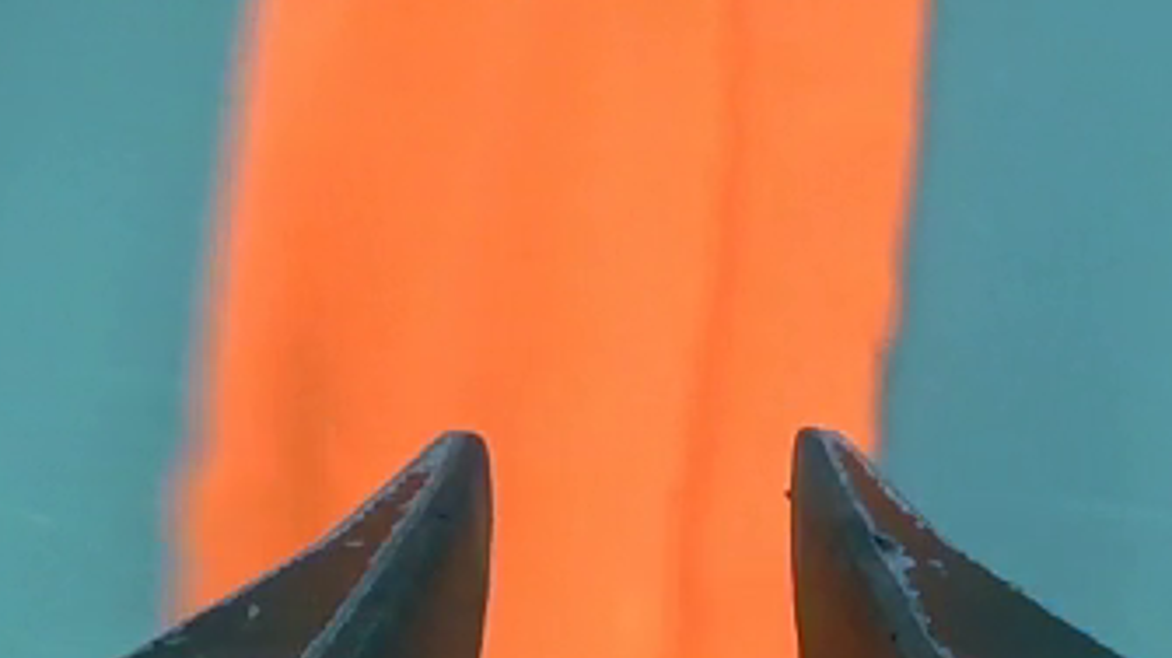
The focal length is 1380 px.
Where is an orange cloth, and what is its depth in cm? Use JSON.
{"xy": [575, 159], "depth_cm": 36.8}
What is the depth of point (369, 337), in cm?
36.1
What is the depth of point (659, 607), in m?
0.34
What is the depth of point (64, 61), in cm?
39.5
